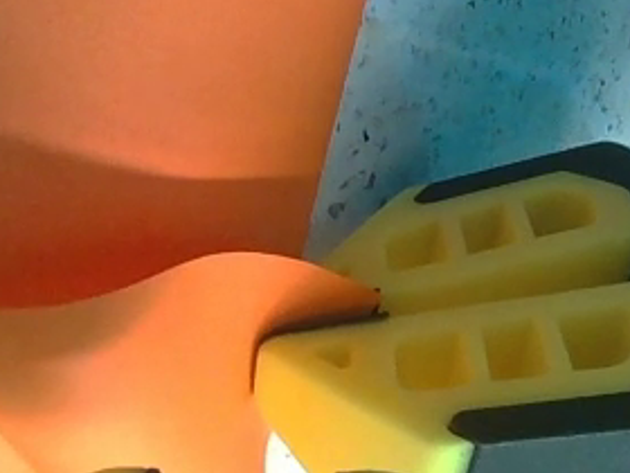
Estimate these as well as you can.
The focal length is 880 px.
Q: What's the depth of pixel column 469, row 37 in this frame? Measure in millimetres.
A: 176 mm.
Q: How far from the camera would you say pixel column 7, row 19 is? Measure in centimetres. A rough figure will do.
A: 10 cm.
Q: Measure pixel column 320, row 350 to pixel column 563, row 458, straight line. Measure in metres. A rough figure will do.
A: 0.04 m.
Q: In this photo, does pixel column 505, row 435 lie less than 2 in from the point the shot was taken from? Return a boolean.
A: False
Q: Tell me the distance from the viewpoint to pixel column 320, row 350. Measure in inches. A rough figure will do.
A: 5 in.
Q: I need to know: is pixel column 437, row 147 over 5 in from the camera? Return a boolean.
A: True
